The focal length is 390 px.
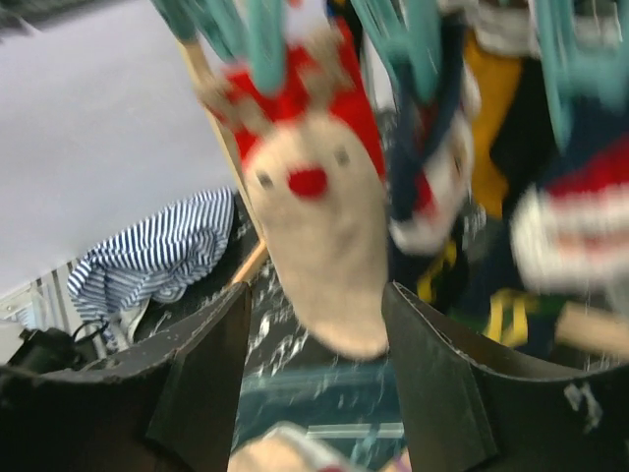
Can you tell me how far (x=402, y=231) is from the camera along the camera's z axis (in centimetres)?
16.6

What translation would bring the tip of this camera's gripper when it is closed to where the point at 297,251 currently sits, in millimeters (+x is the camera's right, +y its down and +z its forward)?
(-11, -13, 88)

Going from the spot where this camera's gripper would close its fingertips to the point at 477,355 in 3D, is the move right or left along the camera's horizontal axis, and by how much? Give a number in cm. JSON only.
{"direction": "right", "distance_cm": 3.4}

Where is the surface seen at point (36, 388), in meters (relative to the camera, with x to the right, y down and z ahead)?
(-0.031, 0.016, 0.042)

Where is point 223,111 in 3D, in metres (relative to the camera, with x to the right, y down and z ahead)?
(-0.042, -0.057, 0.169)

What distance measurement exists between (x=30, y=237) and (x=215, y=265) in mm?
345

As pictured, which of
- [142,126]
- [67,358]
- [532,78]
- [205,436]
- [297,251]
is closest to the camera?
[205,436]

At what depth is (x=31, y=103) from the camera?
0.581 meters

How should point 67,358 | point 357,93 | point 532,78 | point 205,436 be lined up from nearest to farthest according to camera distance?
point 205,436 < point 357,93 < point 532,78 < point 67,358

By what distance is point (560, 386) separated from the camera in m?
0.043

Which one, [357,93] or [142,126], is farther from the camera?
[142,126]

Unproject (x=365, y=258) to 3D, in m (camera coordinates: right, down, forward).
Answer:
(0.029, 0.011, 0.243)

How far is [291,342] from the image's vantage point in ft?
1.778

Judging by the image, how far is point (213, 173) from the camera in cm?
82.1

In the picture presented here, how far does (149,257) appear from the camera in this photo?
1.973ft

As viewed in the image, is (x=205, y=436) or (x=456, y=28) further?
(x=456, y=28)

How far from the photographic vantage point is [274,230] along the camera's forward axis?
0.227m

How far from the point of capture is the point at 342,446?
1.438 feet

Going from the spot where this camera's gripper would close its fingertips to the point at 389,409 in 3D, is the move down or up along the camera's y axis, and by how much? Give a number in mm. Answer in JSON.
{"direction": "down", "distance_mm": 182}

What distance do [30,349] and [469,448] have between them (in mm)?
513

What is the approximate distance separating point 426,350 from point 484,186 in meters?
0.470

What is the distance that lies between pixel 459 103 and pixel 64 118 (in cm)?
68.1

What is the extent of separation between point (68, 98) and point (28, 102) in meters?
0.054

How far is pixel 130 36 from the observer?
0.607 meters

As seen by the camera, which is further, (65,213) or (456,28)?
(65,213)

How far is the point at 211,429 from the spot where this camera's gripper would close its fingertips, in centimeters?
6.5

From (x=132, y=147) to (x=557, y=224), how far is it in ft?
2.390
